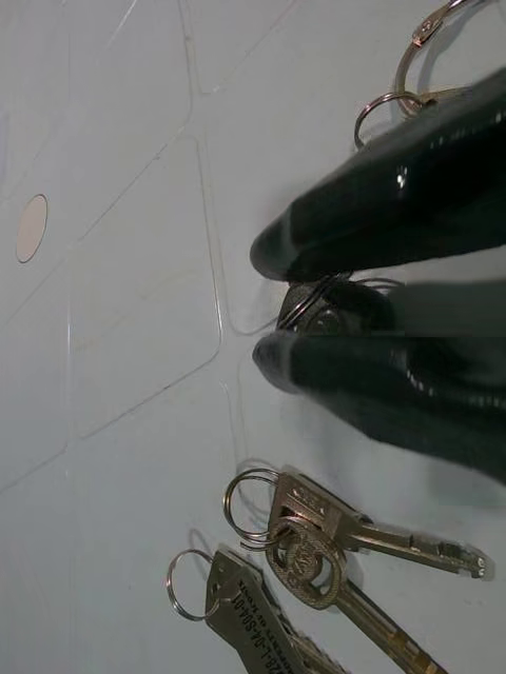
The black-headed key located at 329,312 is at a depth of 118 millimeters.
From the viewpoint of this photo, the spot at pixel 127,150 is 221 millimeters away.
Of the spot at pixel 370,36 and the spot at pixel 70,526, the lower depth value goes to the spot at pixel 370,36.
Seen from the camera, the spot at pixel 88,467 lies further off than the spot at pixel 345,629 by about 92 millimeters.
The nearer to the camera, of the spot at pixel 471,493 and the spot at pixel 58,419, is the spot at pixel 471,493.
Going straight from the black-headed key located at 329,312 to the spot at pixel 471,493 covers 55 millimeters.
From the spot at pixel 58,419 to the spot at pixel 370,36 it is 217 millimeters.
